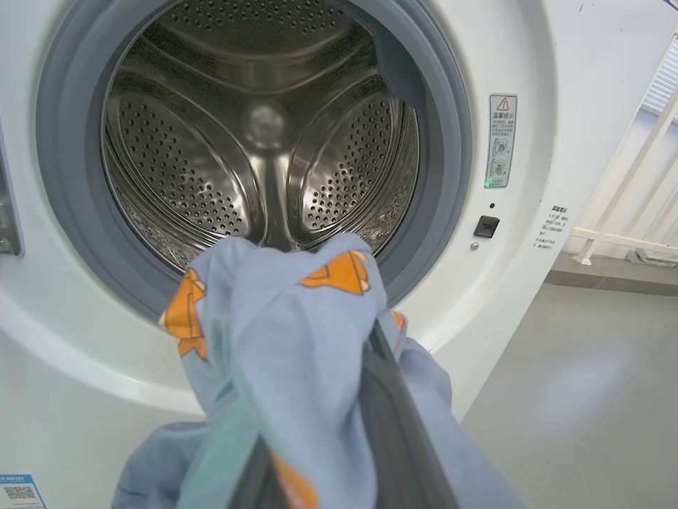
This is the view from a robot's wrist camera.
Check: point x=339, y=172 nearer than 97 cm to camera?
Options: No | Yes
Yes
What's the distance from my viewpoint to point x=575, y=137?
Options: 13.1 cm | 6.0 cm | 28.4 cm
28.4 cm
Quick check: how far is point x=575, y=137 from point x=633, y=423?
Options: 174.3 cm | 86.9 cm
86.9 cm
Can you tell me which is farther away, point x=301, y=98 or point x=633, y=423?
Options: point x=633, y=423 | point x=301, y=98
point x=633, y=423
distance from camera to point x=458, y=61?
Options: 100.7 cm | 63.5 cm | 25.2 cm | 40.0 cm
25.2 cm
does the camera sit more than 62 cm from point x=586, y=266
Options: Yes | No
Yes
